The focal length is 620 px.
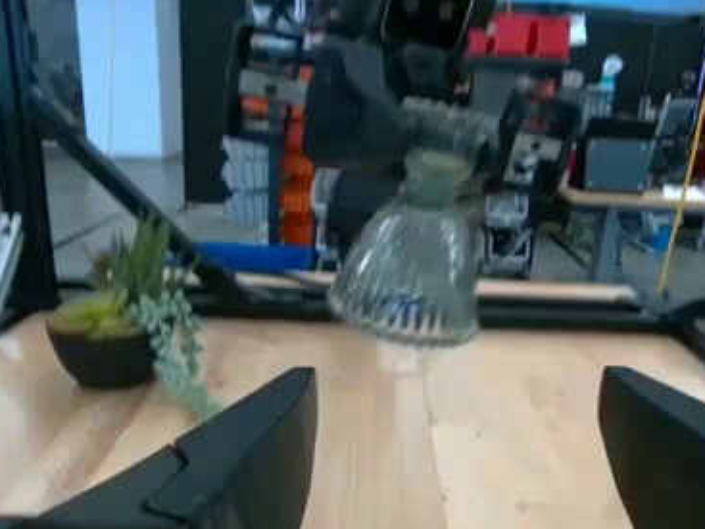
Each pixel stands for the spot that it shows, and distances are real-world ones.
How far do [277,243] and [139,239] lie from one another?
2.292 m

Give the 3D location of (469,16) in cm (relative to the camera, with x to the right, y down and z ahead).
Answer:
(6.0, -12.6, 31.7)

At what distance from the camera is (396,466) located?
1.461 feet

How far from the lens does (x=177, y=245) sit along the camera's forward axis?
0.669m

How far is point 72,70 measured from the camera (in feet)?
17.310

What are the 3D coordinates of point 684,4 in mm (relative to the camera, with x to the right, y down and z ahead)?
(2415, -1885, 4403)

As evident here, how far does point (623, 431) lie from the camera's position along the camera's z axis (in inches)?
3.65

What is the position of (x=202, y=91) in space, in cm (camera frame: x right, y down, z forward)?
(-100.0, -116.2, 430.8)

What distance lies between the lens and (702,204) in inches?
84.89

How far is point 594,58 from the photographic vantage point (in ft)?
14.384

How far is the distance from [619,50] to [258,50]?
4711 millimetres

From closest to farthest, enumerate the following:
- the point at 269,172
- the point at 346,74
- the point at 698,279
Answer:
the point at 346,74 < the point at 269,172 < the point at 698,279

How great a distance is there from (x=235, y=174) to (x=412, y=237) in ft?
8.748

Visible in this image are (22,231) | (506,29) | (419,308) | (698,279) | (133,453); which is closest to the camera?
(419,308)

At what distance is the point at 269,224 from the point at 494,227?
103.5 centimetres

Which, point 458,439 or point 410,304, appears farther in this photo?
point 458,439

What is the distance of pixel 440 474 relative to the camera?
436mm

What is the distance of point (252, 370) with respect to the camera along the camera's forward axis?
59.2 cm

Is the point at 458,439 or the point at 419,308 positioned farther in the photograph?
the point at 458,439

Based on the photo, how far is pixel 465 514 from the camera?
39.4 cm

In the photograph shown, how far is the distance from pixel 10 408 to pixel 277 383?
49.8 centimetres

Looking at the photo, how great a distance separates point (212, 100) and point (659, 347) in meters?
4.038

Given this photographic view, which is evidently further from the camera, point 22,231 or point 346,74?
point 22,231
